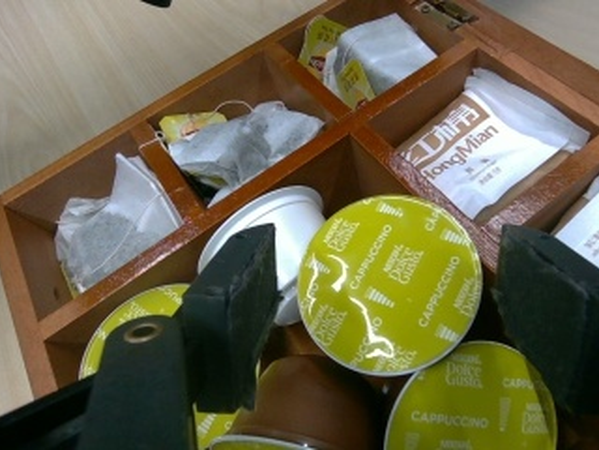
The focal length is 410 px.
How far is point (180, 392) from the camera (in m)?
0.051
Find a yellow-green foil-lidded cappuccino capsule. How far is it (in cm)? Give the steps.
Position in the image: (388, 282)
Edges: (298, 285), (482, 285)
Apparent span = 482 - 298 = 184 px
Real span ≈ 5.3 cm
Depth = focal length · real span / apparent span = 410 · 5.3 / 184 = 11.8 cm
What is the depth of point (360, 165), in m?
0.152
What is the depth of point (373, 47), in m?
0.170
